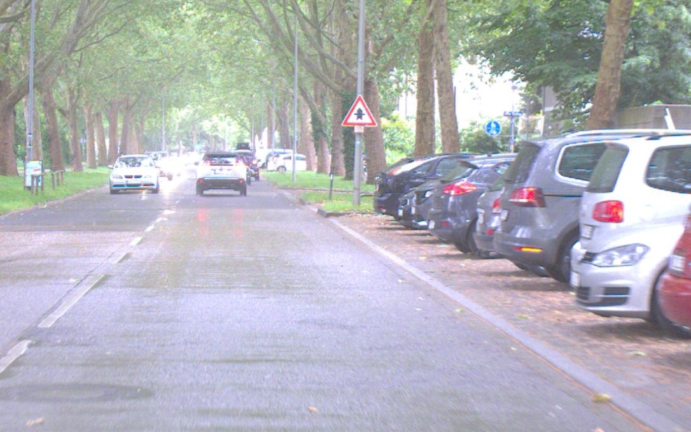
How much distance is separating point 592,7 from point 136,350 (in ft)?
155

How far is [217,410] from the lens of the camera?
43.3 ft

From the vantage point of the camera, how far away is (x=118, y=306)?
22138 millimetres

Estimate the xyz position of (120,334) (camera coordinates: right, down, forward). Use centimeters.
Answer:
(-191, 100, 1846)

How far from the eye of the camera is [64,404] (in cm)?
1330

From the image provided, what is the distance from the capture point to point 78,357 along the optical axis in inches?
645

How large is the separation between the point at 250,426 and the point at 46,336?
6308 mm

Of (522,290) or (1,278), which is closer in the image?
(522,290)

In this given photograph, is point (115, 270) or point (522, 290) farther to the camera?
point (115, 270)

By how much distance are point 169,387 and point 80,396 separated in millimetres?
829

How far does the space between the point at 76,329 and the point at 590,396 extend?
639cm

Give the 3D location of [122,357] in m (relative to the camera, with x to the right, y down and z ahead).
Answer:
(-1.70, 1.07, 16.64)

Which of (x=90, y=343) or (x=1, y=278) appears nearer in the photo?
(x=90, y=343)

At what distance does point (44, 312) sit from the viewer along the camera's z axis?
21133mm

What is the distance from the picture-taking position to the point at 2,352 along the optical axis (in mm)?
17129

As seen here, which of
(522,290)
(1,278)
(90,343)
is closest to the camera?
(90,343)

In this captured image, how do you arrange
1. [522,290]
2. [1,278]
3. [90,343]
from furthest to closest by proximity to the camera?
[1,278] > [522,290] > [90,343]

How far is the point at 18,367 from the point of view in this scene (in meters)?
15.9

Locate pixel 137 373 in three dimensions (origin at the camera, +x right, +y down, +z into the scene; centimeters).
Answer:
(-147, 110, 1539)

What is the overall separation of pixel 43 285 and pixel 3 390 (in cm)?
1156

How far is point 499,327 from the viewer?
19.9 metres

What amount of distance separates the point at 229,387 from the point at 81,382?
109 centimetres

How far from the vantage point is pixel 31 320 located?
66.1 feet
